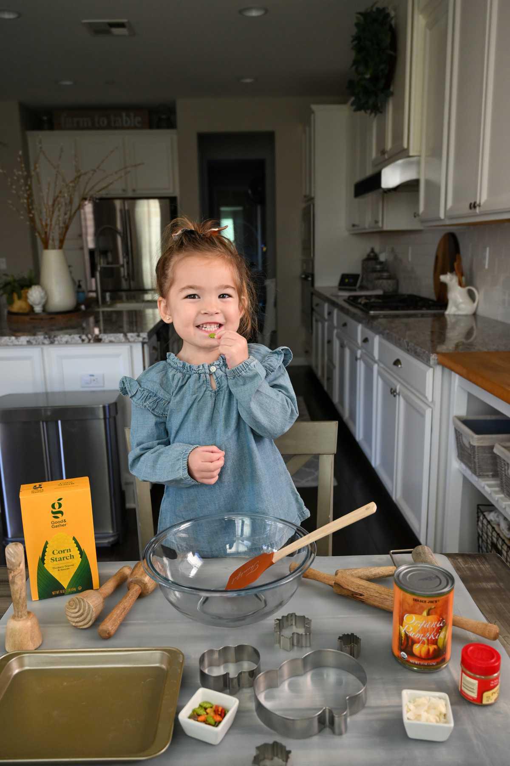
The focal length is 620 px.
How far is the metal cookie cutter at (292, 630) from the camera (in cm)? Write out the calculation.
Edge pixels: (290, 613), (290, 651)
Physical span parallel to the image plane ≈ 4.8 cm
Span in the image = 651 − 613 = 38 px
Distance from the camera = focal length × physical span / span in the image = 620 × 4.8 / 38 = 78.3 cm
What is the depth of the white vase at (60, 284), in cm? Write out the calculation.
Edge pixels: (50, 249), (62, 312)
Physical span parallel to the image plane ≈ 34.3 cm
Span in the image = √((62 − 50)² + (312 − 249)²) = 64 px
Distance from the camera = focal length × physical span / span in the image = 620 × 34.3 / 64 = 332.3 cm
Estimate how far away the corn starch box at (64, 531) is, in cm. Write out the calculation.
Edge pixels: (54, 480), (67, 595)
Physical span parallel to the image plane ≈ 17.0 cm
Span in the image = √((67 − 54)² + (595 − 480)²) = 116 px
Distance from the camera = focal length × physical span / span in the image = 620 × 17.0 / 116 = 90.9 cm
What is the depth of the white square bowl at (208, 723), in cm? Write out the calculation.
Edge pixels: (183, 707), (231, 724)
Physical span parallel to the image plane ≈ 5.3 cm
Span in the image = √((231 − 183)² + (724 − 707)²) = 51 px
Distance from the camera = focal length × physical span / span in the image = 620 × 5.3 / 51 = 64.4 cm
